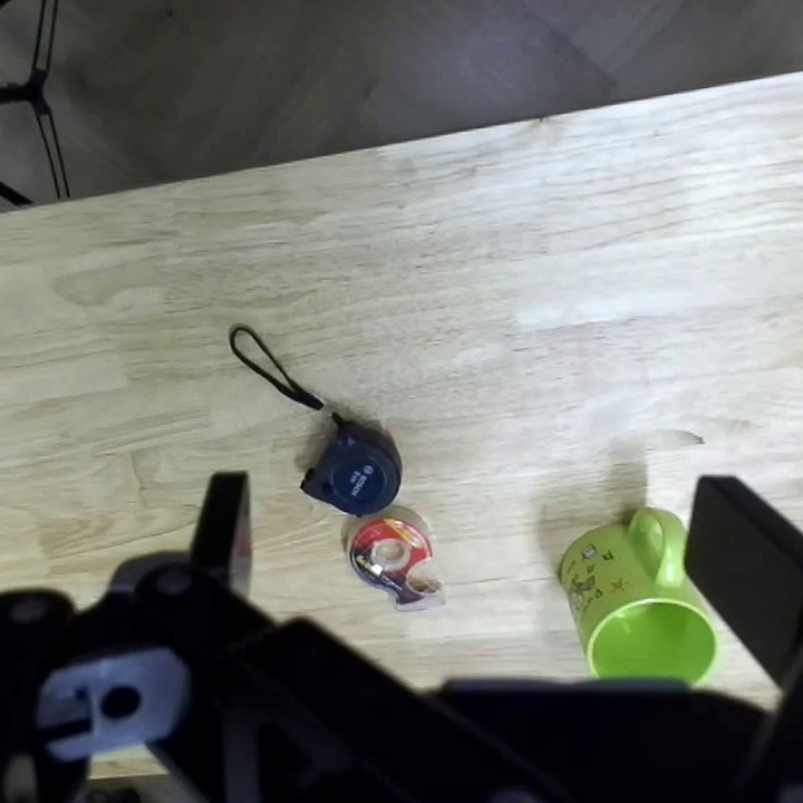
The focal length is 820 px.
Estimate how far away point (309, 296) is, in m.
0.568
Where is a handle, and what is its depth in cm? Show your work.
Position in the image: (656, 525)
Edge pixels: (645, 507), (683, 581)
Size in pixels = √((683 - 645)² + (581 - 507)²) = 83 px
Real size ≈ 5.4 cm
Distance from the camera = focal length · real size / size in pixels = 820 · 5.4 / 83 = 53.3 cm
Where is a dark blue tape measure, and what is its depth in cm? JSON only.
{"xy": [354, 477], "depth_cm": 58.1}
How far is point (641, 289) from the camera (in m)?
0.546
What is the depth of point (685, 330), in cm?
55.4
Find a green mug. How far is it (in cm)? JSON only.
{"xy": [636, 639], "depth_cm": 61.4}
